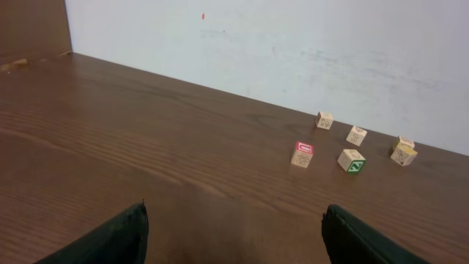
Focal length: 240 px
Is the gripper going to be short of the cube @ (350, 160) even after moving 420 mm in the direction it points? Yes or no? no
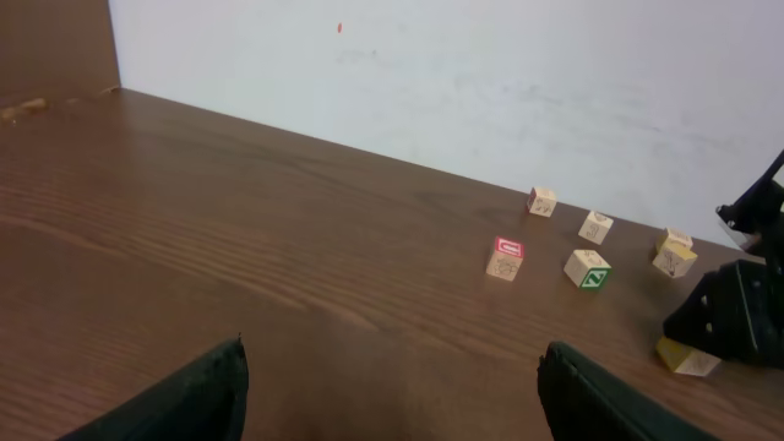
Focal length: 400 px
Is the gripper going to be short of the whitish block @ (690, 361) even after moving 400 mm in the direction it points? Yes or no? no
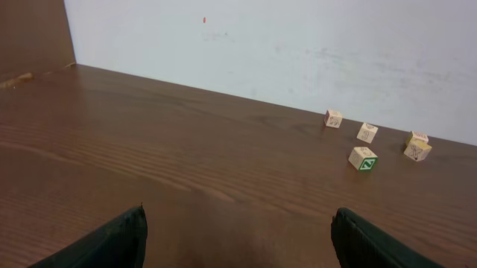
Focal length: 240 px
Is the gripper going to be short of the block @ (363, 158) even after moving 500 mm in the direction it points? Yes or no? no
